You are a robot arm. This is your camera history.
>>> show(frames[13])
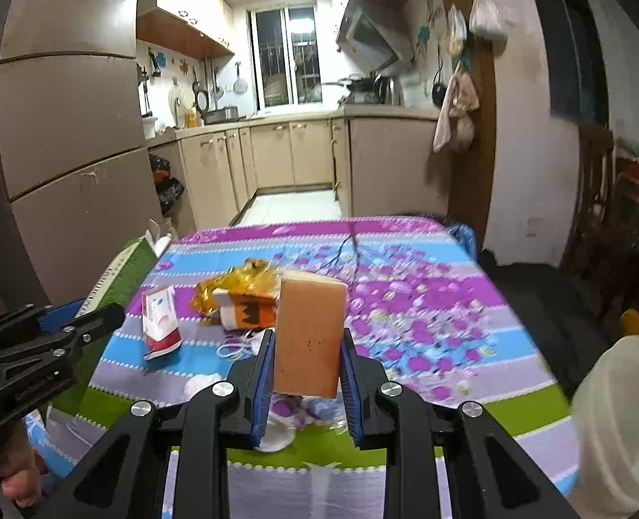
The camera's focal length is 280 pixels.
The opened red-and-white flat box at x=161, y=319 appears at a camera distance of 304 millimeters.
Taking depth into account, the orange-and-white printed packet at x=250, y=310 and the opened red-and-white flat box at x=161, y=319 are 136 millimeters apart.
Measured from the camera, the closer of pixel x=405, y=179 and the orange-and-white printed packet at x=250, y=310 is the orange-and-white printed packet at x=250, y=310.
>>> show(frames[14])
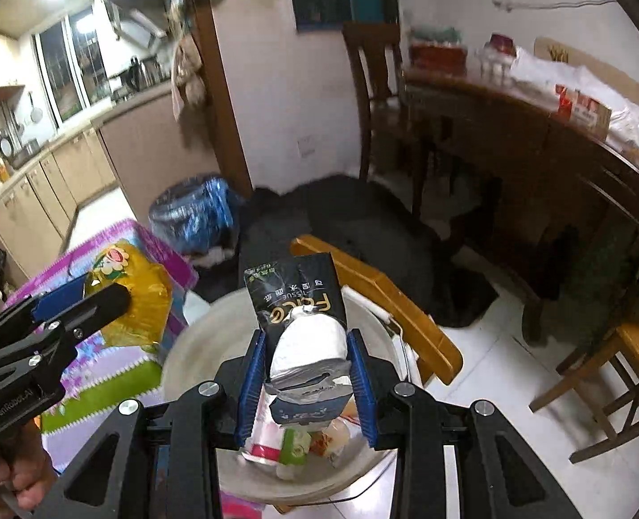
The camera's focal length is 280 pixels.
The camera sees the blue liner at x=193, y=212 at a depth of 954 millimeters.
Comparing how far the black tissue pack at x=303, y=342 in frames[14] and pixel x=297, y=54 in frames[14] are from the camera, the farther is pixel x=297, y=54 in frames[14].
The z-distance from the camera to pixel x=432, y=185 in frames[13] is 1235 millimeters.
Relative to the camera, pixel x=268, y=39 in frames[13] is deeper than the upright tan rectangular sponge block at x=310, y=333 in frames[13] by 2231 millimeters.
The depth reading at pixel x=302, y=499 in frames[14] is 164 millimeters.
